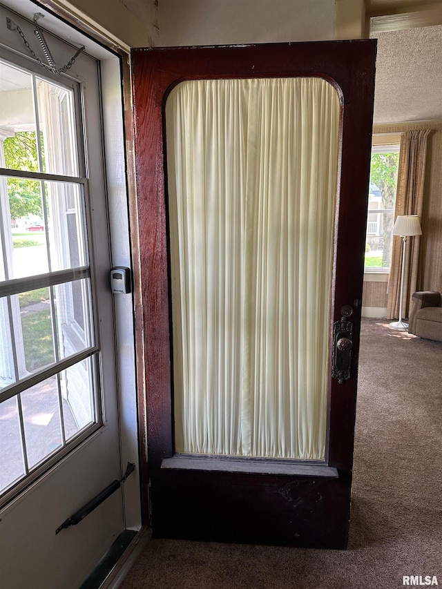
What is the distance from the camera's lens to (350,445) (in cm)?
163

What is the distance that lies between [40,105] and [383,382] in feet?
10.5

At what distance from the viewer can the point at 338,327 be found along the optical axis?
5.09 ft

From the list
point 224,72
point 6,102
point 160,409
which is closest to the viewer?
point 6,102

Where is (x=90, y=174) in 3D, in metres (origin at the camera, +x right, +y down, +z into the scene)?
(-0.47, -0.43, 1.48)

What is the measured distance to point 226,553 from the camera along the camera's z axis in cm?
170

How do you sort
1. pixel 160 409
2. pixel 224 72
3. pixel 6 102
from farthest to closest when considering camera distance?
pixel 160 409 > pixel 224 72 > pixel 6 102

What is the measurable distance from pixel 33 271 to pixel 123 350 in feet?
1.79

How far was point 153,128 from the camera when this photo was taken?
58.3 inches

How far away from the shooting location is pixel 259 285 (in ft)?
5.27

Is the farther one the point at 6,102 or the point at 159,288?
the point at 159,288

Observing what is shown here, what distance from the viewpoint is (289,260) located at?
1.58 m

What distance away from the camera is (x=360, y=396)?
3.21 m

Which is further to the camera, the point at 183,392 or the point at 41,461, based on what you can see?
the point at 183,392

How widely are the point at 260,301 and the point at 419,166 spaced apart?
14.6 feet

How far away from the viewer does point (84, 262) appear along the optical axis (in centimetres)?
150

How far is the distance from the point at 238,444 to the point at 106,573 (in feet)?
2.26

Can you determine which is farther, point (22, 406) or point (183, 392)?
point (183, 392)

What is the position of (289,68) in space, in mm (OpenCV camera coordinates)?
(233, -772, 1408)

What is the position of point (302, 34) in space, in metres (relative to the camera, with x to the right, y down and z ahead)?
(0.30, -0.97, 1.54)

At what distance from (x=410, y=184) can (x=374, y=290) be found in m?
1.44

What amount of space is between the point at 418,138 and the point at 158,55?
458 cm

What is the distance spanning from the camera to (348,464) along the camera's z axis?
1634 mm
